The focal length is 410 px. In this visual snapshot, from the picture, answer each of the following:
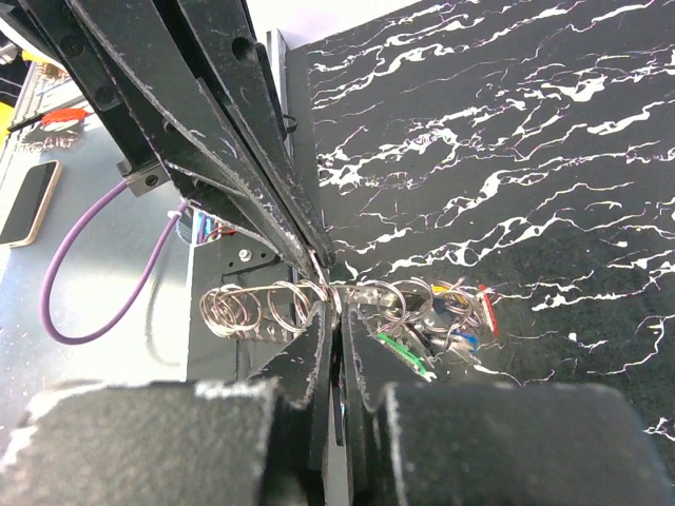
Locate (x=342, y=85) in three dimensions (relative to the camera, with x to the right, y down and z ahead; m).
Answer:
(0.001, -0.221, 0.530)

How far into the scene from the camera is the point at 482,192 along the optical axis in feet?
1.311

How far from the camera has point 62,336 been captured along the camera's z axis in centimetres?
38.6

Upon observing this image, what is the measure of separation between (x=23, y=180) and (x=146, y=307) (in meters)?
0.398

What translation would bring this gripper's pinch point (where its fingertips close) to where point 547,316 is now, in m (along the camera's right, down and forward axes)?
(0.169, 0.029, 0.184)

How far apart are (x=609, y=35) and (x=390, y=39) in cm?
24.7

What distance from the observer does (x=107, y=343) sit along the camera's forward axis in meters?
0.478

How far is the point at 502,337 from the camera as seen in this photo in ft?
1.110

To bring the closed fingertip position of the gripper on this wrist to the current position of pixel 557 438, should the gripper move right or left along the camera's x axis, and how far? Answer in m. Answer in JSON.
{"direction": "right", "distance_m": 0.018}

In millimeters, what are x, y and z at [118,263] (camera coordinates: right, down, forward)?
(-288, 7, 530)

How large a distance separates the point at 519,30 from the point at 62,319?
2.157 ft

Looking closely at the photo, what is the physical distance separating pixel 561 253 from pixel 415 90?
25.7 cm

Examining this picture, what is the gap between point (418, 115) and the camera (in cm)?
46.7

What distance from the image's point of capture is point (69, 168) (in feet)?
2.175

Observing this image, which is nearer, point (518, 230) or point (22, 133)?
point (518, 230)

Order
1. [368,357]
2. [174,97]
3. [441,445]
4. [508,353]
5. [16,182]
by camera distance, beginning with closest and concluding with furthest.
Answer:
[441,445]
[368,357]
[174,97]
[508,353]
[16,182]

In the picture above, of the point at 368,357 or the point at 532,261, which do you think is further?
the point at 532,261

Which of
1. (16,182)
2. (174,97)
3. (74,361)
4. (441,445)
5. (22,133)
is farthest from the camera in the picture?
(22,133)

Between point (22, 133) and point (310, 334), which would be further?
point (22, 133)

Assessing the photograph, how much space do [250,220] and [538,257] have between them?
28.0 cm

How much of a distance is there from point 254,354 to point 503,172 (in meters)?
0.302

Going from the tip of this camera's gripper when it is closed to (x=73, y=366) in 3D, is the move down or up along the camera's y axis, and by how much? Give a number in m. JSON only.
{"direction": "down", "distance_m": 0.109}

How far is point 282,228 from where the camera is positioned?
0.144 m

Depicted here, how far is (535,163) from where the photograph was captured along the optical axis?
0.394m

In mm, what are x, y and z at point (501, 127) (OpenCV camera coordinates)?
(165, -135, 424)

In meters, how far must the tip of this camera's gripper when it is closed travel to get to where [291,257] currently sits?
0.026

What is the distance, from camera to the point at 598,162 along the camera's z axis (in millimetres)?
373
